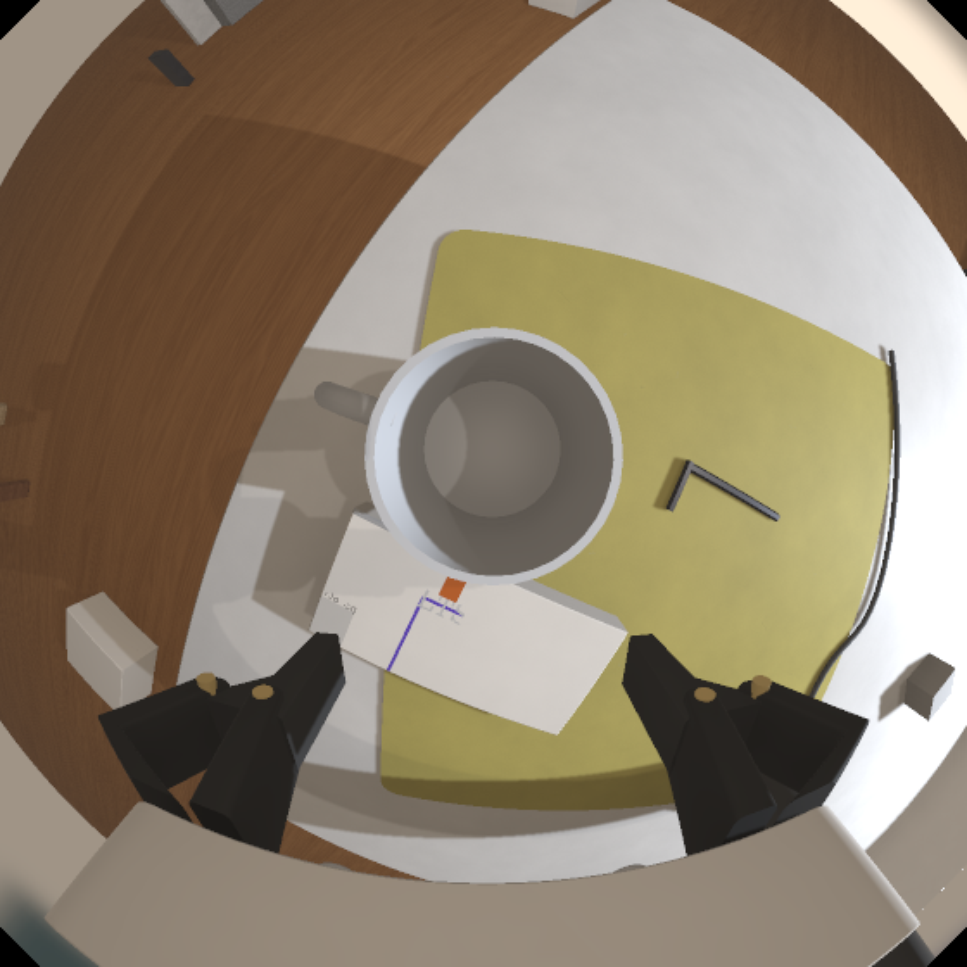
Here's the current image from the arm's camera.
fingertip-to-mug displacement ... 2 mm to the right, then 49 mm up, then 116 mm forward
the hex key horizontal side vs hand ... right
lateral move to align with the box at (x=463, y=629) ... 11 mm to the left
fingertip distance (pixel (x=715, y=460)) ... 186 mm
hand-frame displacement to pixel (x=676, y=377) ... 108 mm to the right, then 94 mm up, then 119 mm forward
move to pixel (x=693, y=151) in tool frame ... 145 mm to the right, then 265 mm up, then 124 mm forward
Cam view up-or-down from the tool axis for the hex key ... up
